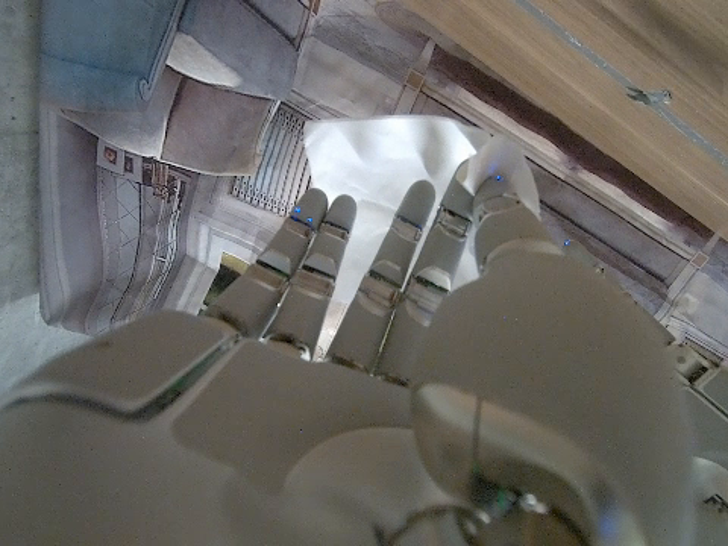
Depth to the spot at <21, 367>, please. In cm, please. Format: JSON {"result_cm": 98.7}
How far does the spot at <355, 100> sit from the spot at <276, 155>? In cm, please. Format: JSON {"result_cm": 16.8}
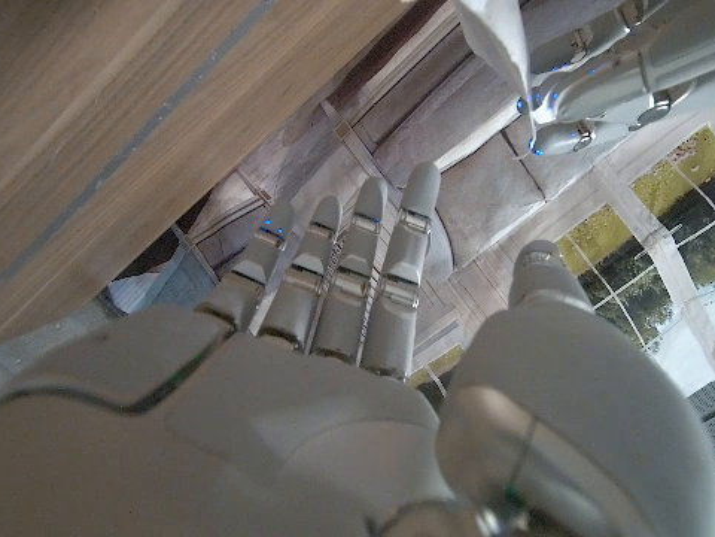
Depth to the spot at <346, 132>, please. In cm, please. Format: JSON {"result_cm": 57.7}
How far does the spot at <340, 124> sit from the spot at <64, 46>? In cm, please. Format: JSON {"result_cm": 40.0}
